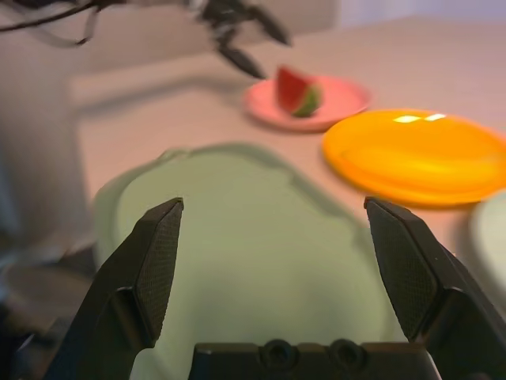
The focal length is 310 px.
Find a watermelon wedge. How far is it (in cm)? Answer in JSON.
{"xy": [297, 90], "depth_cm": 41.0}
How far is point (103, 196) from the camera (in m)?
0.32
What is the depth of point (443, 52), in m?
0.65
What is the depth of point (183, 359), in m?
0.18
